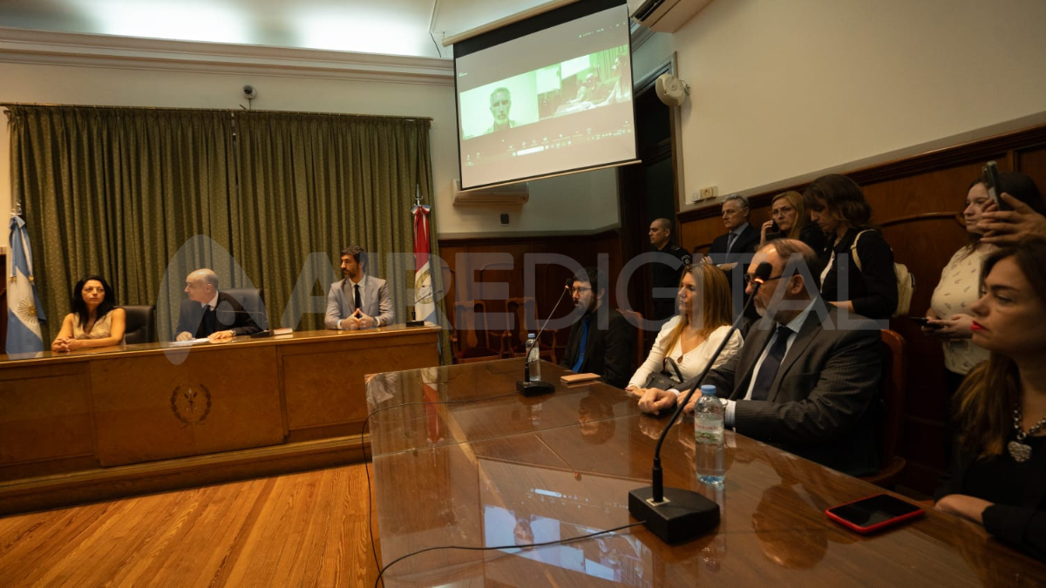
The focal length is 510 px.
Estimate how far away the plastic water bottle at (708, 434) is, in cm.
108.5
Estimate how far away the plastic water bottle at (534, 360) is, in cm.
212.7
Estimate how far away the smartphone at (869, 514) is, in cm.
82.4
